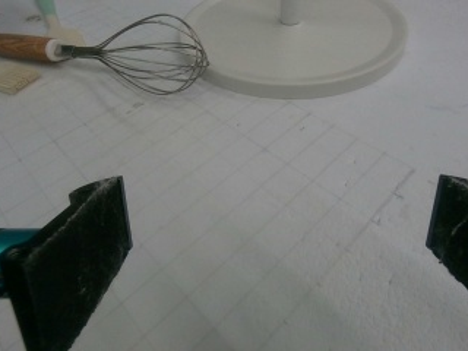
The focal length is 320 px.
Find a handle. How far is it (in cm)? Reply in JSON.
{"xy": [21, 47], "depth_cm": 28.3}
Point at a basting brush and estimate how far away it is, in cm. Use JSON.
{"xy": [6, 76], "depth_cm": 27.4}
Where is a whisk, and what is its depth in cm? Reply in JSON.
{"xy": [161, 66], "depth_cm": 28.1}
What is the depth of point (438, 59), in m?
0.26
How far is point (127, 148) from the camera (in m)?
0.22
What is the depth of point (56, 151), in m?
0.22
